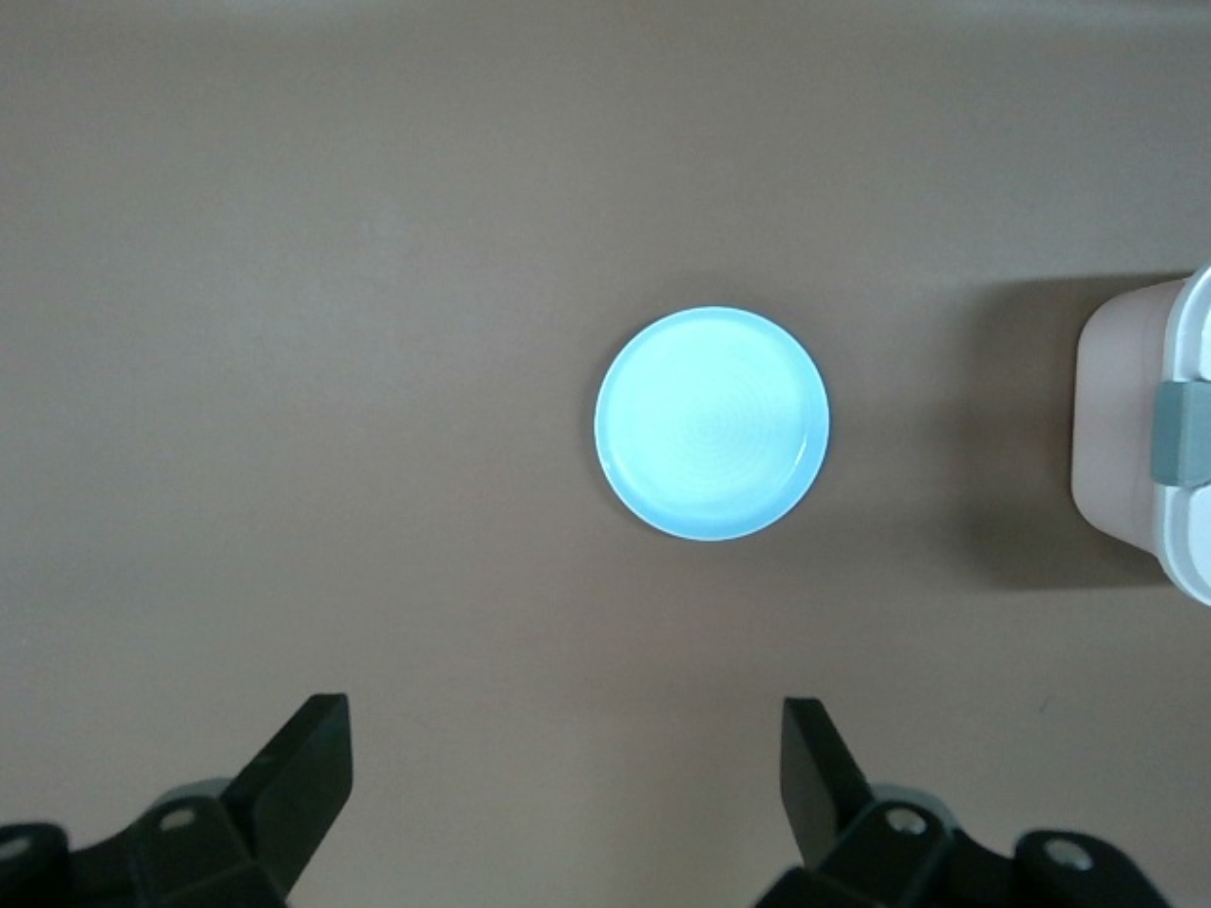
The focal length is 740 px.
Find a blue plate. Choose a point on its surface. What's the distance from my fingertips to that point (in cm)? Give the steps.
Where the fingertips would meet: at (565, 739), depth ~ 16.4 cm
Blue plate: at (712, 422), depth ~ 59.7 cm
Ahead = object depth - fingertip depth = 59.7 - 16.4 = 43.3 cm
Right of the fingertips ~ 9.2 cm
Down from the fingertips ~ -9.4 cm
Straight-line distance = sqrt(ahead**2 + right**2 + down**2) = sqrt(43.3**2 + 9.2**2 + (-9.4)**2) = 45.3 cm
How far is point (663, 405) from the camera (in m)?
0.595
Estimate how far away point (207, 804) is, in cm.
10.9
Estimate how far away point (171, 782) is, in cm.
64.2
